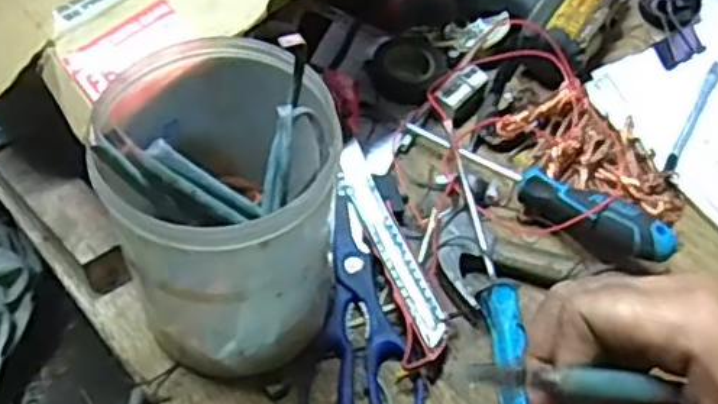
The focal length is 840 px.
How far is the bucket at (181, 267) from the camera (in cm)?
51.3
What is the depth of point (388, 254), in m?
0.59
